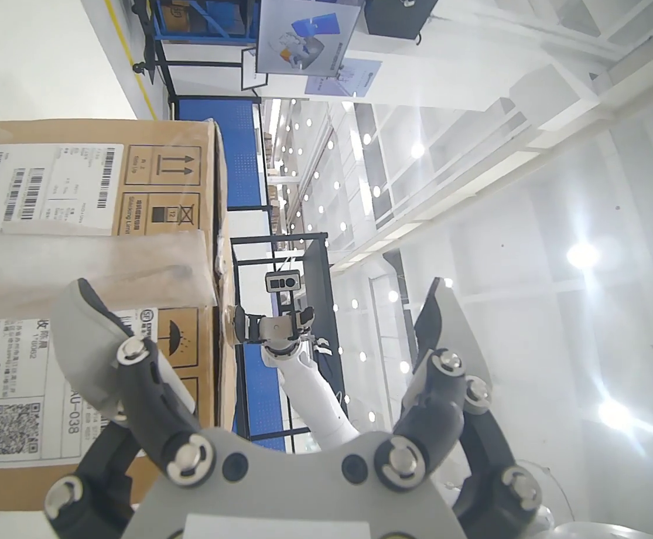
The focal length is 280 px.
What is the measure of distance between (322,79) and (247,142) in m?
1.17

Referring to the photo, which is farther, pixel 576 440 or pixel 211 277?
pixel 576 440

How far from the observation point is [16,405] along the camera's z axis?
112 mm

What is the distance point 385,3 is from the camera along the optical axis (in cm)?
286.7

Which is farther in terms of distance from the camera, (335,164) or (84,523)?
(335,164)

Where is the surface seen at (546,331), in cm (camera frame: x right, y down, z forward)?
(326.0, 92.2, 433.9)

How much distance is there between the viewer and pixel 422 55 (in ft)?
10.99

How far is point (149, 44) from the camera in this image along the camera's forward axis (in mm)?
2158

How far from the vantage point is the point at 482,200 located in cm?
506.0

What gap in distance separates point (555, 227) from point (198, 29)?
5275 millimetres

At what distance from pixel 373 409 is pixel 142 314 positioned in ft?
21.19

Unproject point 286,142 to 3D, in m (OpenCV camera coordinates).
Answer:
(-0.827, -2.612, 5.690)

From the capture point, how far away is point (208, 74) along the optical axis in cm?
300.2

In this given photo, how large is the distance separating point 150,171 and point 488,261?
556.5 cm

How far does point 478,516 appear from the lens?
0.07 meters

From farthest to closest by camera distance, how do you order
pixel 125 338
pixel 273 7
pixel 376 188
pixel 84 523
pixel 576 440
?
1. pixel 376 188
2. pixel 576 440
3. pixel 273 7
4. pixel 125 338
5. pixel 84 523

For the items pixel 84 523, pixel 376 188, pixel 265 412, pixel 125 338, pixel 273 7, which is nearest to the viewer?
pixel 84 523

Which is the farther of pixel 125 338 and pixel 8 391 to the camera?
pixel 8 391

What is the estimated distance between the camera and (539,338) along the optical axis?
4.40 meters

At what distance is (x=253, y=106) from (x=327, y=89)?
3.133 ft

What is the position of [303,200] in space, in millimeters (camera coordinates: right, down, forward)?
(-499, -1510, 6097)

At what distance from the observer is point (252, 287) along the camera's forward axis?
3.03 meters

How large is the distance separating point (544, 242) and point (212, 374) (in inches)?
215.14
